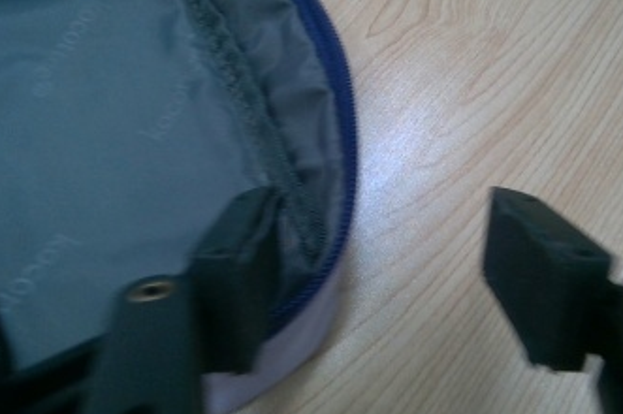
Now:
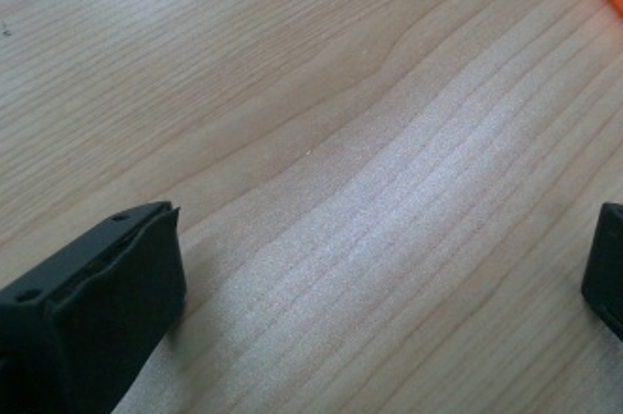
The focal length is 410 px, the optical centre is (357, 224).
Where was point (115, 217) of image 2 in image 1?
on the gripper
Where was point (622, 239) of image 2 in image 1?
on the gripper
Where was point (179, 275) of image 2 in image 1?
on the gripper
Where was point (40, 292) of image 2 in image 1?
on the gripper
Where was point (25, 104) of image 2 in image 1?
out of view
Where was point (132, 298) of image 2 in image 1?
on the gripper
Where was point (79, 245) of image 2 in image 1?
on the gripper
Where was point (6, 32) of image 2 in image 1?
out of view
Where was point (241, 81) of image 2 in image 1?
out of view
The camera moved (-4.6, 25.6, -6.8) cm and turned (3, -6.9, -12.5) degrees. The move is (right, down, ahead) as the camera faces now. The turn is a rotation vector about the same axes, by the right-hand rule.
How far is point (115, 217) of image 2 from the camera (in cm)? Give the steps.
Match in image 1: it moves with the camera, so can't triangulate
Depth ≈ 7.5 cm
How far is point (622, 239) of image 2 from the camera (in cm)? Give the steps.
Match in image 1: it moves with the camera, so can't triangulate
Depth ≈ 7.6 cm
